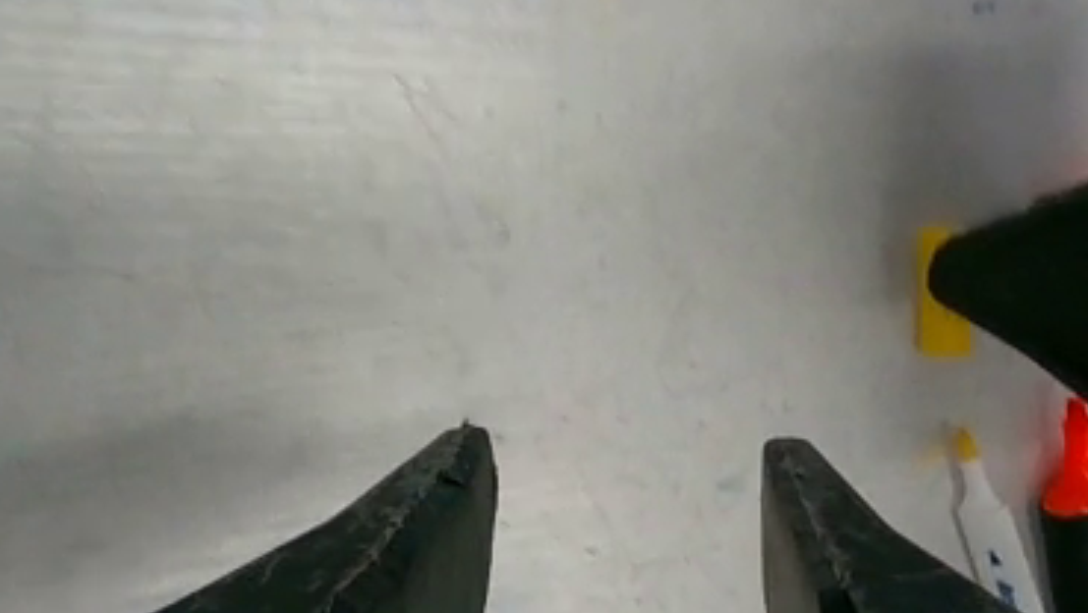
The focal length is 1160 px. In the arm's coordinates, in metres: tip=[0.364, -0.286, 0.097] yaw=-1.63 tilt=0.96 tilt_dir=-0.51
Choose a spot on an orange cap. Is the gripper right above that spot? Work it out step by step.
Orange cap: pixel (1083, 484)
Spot straight below the gripper: (418, 402)
Offset right in the picture ≈ 0.170 m
Offset up in the picture ≈ -0.031 m
Picture right, in the arm's axes = (cos(yaw), sin(yaw)) = (cos(-1.63), sin(-1.63)) = (-0.059, -0.998)
Picture up, in the arm's axes = (-sin(yaw), cos(yaw)) = (0.998, -0.059)
Move = offset right * picture right + offset up * picture up = 0.170 * (-0.059, -0.998) + (-0.031) * (0.998, -0.059) = (-0.041, -0.168) m
New position = tip + move = (0.364, -0.286) + (-0.041, -0.168) = (0.323, -0.454) m
Length of the move = sqrt((-0.041)^2 + (-0.168)^2) = 0.173 m
Lined up (within 0.02 m)? 0.173 >= 0.02, so no
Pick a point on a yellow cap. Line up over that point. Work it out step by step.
Yellow cap: pixel (944, 334)
Spot straight below the gripper: (418, 402)
Offset right in the picture ≈ 0.127 m
Offset up in the picture ≈ 0.009 m
Picture right, in the arm's axes = (cos(yaw), sin(yaw)) = (cos(-1.63), sin(-1.63)) = (-0.059, -0.998)
Picture up, in the arm's axes = (-sin(yaw), cos(yaw)) = (0.998, -0.059)
Move = offset right * picture right + offset up * picture up = 0.127 * (-0.059, -0.998) + 0.009 * (0.998, -0.059) = (0.001, -0.127) m
New position = tip + move = (0.364, -0.286) + (0.001, -0.127) = (0.365, -0.413) m
Length of the move = sqrt(0.001^2 + (-0.127)^2) = 0.127 m
Lined up before moving (within 0.02 m)? 0.127 >= 0.02, so no
